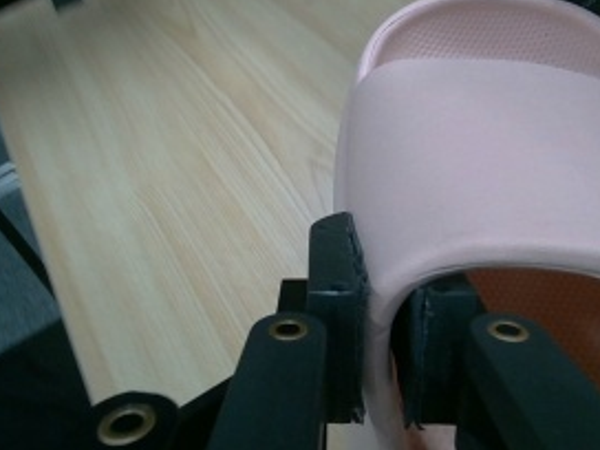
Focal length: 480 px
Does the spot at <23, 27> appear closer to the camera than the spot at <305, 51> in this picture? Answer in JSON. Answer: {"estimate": false}
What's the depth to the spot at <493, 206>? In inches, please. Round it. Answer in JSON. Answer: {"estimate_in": 3}
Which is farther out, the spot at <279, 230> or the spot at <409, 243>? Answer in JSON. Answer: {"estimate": "spot at <279, 230>"}
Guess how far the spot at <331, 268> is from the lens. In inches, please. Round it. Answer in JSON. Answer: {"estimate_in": 3}
